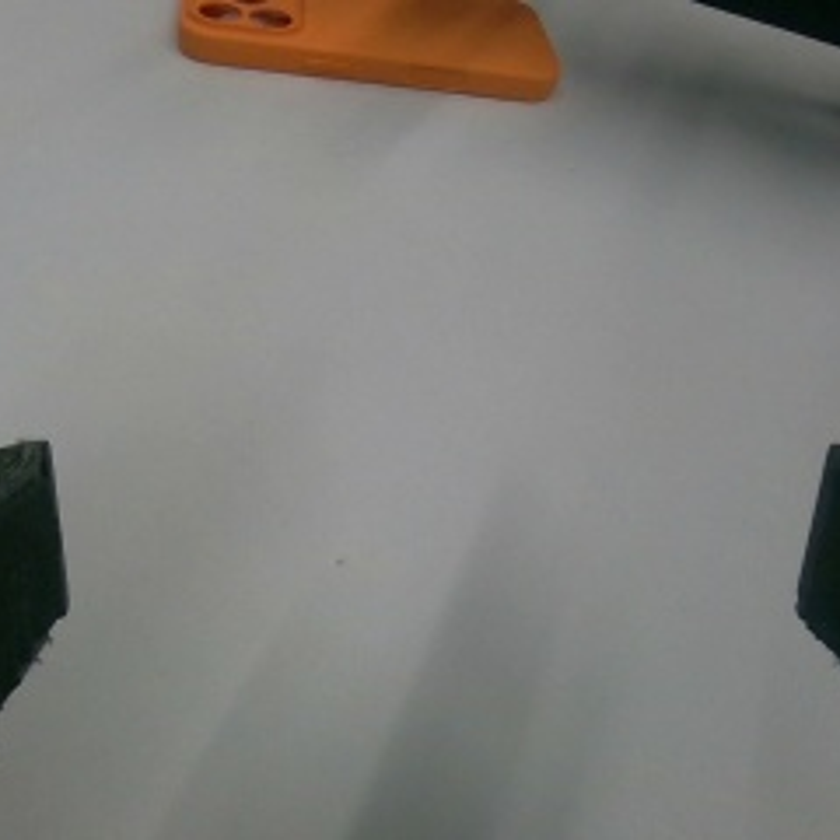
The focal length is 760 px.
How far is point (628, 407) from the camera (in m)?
0.206
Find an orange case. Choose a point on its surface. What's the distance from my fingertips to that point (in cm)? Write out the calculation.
Where the fingertips would meet: pixel (428, 470), depth ≈ 11.4 cm
Orange case: pixel (376, 40), depth ≈ 29.7 cm
Forward = object depth − fingertip depth = 29.7 − 11.4 = 18.3 cm
Right of the fingertips ≈ -0.5 cm
Down from the fingertips ≈ -15.7 cm
Distance = √(forward² + right² + down²) = √(18.3² + (-0.5)² + (-15.7)²) = 24.1 cm
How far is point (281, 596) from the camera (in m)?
0.155
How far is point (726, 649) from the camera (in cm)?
16.4
